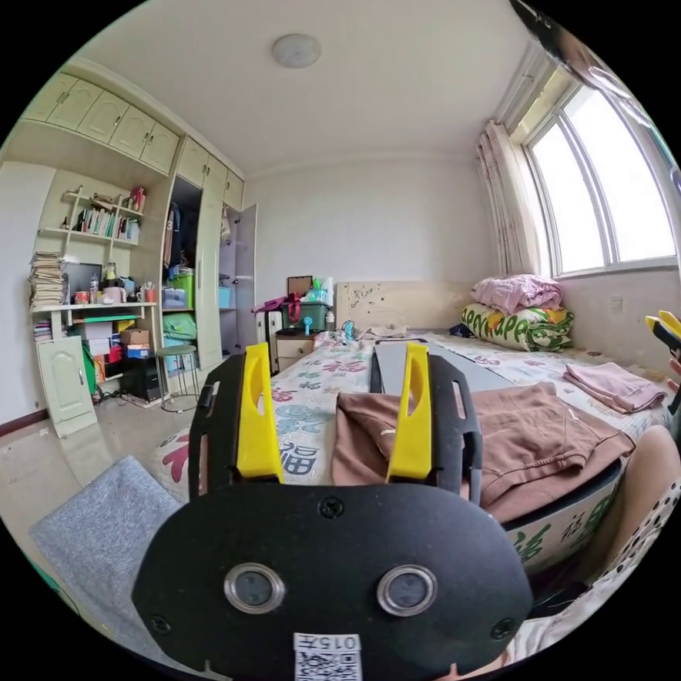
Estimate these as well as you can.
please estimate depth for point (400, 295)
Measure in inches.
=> The camera is 129.5 inches from point (400, 295).
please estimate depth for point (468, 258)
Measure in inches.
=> The camera is 119.0 inches from point (468, 258).
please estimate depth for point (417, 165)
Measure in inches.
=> The camera is 113.6 inches from point (417, 165).
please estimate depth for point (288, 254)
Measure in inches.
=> The camera is 139.0 inches from point (288, 254).
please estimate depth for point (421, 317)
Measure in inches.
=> The camera is 127.8 inches from point (421, 317).
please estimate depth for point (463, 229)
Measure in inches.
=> The camera is 116.8 inches from point (463, 229).
